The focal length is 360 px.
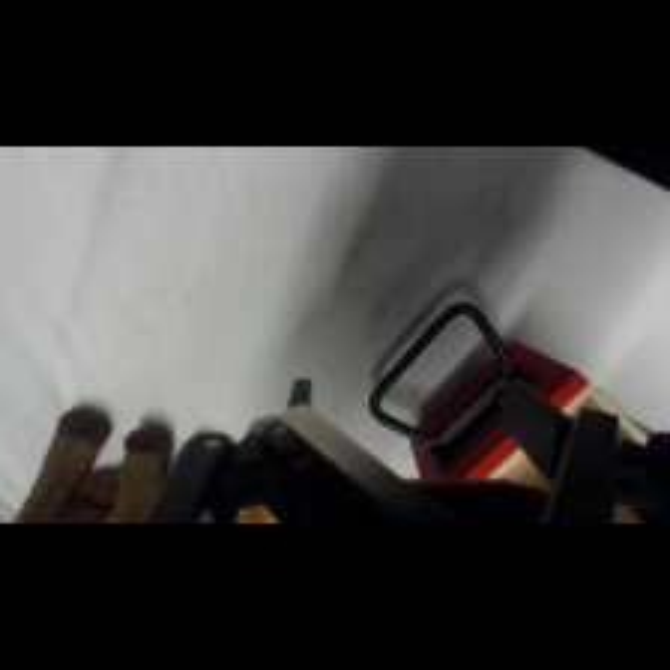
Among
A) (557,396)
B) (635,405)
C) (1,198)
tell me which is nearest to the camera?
(557,396)

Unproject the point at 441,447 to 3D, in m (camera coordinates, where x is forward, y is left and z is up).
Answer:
(0.250, -0.073, -0.075)

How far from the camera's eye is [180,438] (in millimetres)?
297

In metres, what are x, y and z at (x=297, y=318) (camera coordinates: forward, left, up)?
(0.276, 0.029, 0.016)

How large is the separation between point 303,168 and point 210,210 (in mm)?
71

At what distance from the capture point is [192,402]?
29.0 centimetres

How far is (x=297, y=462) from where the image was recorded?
96mm

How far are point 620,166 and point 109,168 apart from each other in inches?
13.99

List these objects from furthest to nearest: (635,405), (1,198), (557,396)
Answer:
(635,405)
(1,198)
(557,396)

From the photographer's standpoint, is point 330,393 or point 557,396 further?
point 330,393

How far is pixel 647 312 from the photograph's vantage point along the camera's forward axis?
0.29 m

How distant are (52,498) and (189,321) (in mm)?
164

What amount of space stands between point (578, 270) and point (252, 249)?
0.24m

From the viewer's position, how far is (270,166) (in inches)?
9.75

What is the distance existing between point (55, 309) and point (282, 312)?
16.7 centimetres

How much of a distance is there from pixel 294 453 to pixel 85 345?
9.94 inches

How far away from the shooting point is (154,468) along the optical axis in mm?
269

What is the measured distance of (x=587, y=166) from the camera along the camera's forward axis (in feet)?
0.84

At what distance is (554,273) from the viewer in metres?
0.28

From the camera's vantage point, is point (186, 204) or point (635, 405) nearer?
point (186, 204)

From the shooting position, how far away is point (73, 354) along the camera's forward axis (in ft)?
0.91

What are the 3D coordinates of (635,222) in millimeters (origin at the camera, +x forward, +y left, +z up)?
(267, -221, 87)

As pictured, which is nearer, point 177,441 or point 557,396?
point 557,396
